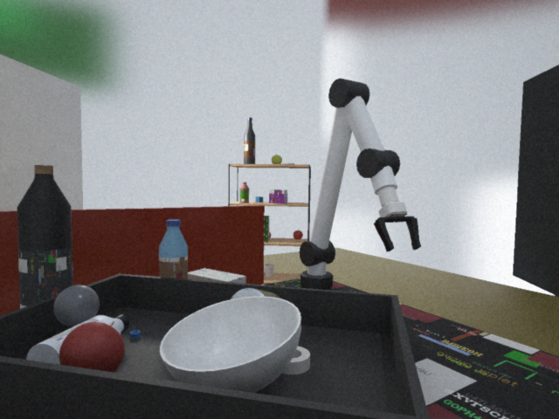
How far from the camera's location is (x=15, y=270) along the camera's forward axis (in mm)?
1037

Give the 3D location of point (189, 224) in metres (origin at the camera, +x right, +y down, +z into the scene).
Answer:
(-0.307, 0.052, 1.300)

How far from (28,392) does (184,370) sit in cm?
17.5

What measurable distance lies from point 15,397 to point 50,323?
245 millimetres

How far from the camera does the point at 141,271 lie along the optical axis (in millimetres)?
1222

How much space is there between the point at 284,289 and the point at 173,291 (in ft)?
0.801

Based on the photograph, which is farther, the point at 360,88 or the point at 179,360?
the point at 360,88

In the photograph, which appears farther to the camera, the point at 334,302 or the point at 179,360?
the point at 334,302

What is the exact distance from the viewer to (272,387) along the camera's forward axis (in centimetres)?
52.1

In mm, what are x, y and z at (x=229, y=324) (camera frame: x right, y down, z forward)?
(-80, 183, 604)

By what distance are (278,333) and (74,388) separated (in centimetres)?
27.4

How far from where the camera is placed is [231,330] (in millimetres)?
601

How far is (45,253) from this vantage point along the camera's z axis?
690mm

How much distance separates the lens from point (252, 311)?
60.6 centimetres

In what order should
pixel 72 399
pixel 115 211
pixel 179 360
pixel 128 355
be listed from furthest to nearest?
pixel 115 211
pixel 128 355
pixel 179 360
pixel 72 399

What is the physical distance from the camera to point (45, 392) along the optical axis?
420mm

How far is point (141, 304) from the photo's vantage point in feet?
2.726
